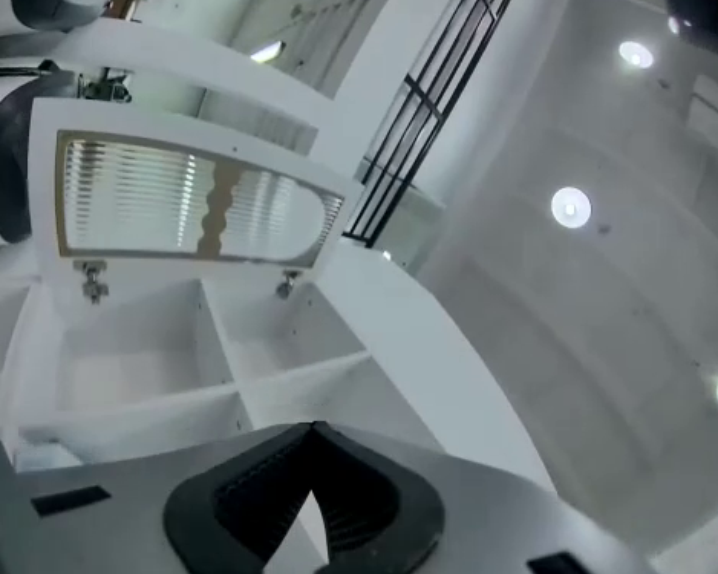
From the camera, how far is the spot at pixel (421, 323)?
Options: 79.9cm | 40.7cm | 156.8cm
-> 156.8cm
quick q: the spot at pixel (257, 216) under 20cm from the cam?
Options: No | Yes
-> No
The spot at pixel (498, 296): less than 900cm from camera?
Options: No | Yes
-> Yes
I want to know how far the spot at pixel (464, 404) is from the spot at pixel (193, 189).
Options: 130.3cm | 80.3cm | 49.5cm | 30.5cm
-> 130.3cm
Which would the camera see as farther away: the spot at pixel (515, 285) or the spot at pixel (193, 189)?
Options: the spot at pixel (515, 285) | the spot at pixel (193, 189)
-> the spot at pixel (515, 285)
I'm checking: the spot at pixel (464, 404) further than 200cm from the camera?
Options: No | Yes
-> No
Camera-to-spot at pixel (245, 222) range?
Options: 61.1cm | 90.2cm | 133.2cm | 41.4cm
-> 41.4cm
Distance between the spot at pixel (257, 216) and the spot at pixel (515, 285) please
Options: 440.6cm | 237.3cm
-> 440.6cm
